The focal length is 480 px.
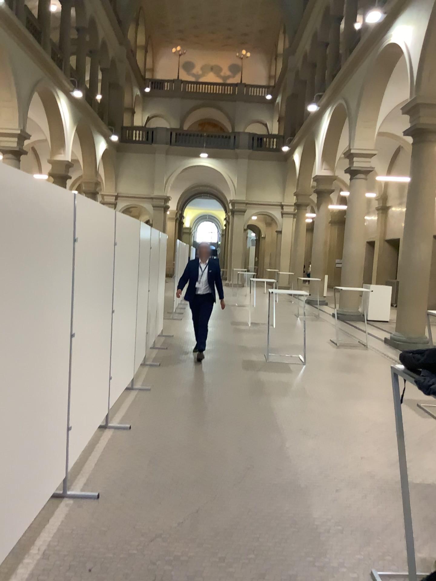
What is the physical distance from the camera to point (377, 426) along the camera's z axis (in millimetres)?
4652

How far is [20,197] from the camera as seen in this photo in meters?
2.23

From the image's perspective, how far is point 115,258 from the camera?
4363 millimetres

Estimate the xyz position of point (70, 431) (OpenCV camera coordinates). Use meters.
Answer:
(-1.00, 1.01, 3.31)

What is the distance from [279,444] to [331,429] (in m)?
0.69

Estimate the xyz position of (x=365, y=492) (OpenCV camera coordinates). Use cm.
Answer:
(102, 144, 334)

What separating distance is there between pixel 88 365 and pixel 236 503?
4.65ft

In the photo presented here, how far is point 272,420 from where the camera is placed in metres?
4.69

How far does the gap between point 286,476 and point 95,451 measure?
1.48 metres

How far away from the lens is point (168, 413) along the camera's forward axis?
4777 millimetres

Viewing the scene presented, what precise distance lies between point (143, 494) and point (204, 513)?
17.6 inches

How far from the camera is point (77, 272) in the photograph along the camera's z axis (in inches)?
124

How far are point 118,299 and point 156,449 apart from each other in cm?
141

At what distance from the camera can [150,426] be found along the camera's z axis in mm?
4391

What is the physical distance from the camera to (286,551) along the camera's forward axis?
8.63 ft

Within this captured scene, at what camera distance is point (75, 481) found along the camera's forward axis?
3.26 meters

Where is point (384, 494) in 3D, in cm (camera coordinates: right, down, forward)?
(114, 145, 332)

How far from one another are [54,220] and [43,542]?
5.69ft
